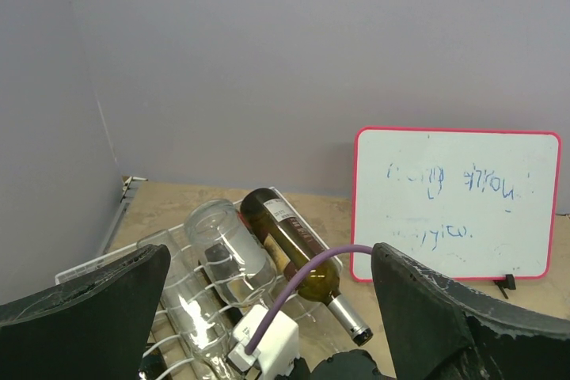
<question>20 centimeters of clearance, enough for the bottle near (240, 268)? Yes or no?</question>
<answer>yes</answer>
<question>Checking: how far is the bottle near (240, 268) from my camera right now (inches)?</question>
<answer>19 inches</answer>
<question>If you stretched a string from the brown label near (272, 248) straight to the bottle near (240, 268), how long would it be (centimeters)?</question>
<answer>7 centimeters</answer>
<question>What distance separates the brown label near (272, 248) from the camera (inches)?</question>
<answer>21 inches</answer>
